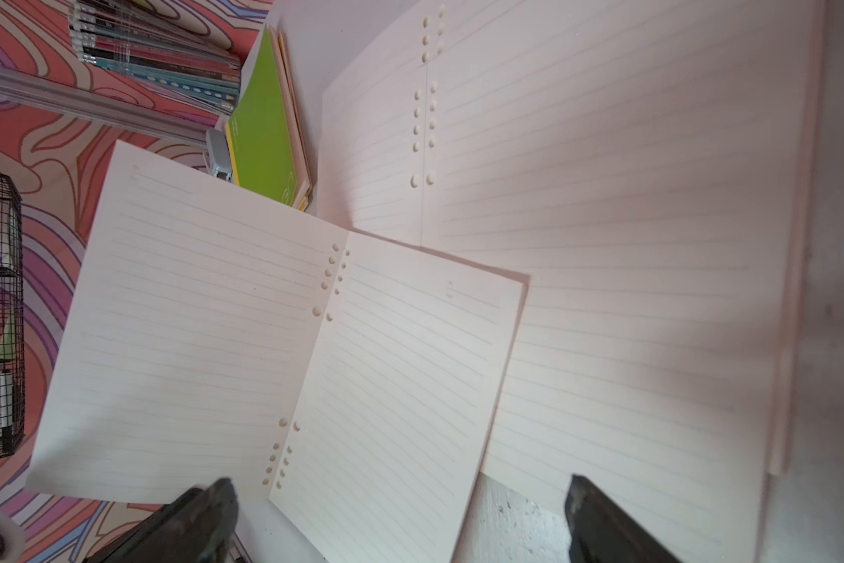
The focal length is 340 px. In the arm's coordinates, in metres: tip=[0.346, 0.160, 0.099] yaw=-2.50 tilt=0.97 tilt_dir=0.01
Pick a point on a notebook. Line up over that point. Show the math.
Notebook: at (283, 353)
Spot straight below the gripper: (556, 434)
Offset right in the image: about -0.209 m
Offset up in the image: about 0.021 m
Image right, in the arm's axes = (cos(yaw), sin(yaw)) = (cos(-2.50), sin(-2.50)) = (-0.801, -0.598)
Image up, in the arm's axes = (-sin(yaw), cos(yaw)) = (0.598, -0.801)
Move = offset right * image right + offset up * image up = -0.209 * (-0.801, -0.598) + 0.021 * (0.598, -0.801) = (0.180, 0.108) m
Goal = tip + move = (0.346, 0.160) + (0.180, 0.108) = (0.526, 0.268) m
Distance to move = sqrt(0.180^2 + 0.108^2) = 0.210 m
Lined up before moving (within 0.02 m)? 0.210 >= 0.02, so no
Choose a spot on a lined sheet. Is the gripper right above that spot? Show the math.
Lined sheet: at (377, 475)
Spot straight below the gripper: (556, 434)
Offset right in the image: about -0.131 m
Offset up in the image: about -0.058 m
Image right, in the arm's axes = (cos(yaw), sin(yaw)) = (cos(-2.50), sin(-2.50)) = (-0.801, -0.598)
Image up, in the arm's axes = (-sin(yaw), cos(yaw)) = (0.598, -0.801)
Move = offset right * image right + offset up * image up = -0.131 * (-0.801, -0.598) + (-0.058) * (0.598, -0.801) = (0.070, 0.125) m
Goal = tip + move = (0.346, 0.160) + (0.070, 0.125) = (0.416, 0.285) m
Distance to move = sqrt(0.070^2 + 0.125^2) = 0.143 m
Lined up (within 0.02 m)? 0.143 >= 0.02, so no
